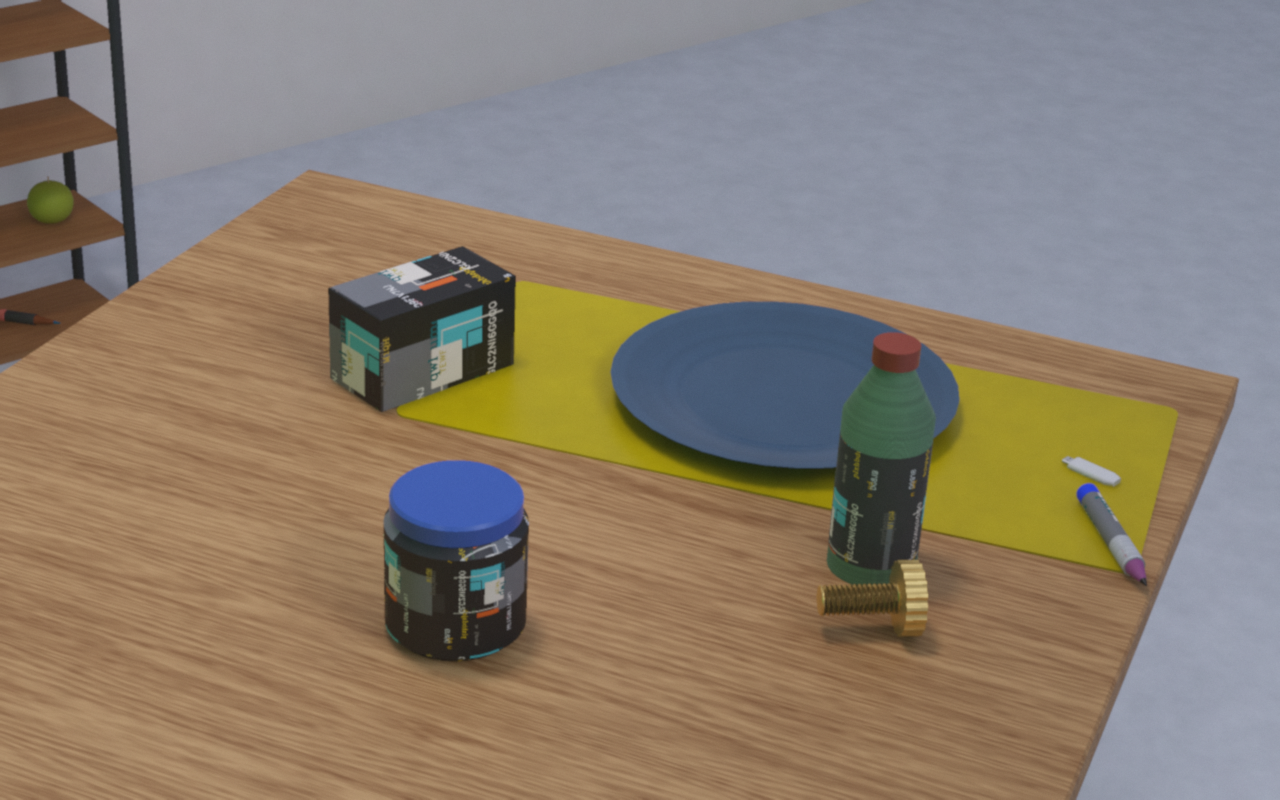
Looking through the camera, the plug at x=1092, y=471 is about 1.55 meters away.
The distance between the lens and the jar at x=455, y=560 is 1.29 meters.
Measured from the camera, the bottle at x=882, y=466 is 1.38 meters away.
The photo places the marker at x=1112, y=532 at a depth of 1.47 meters.
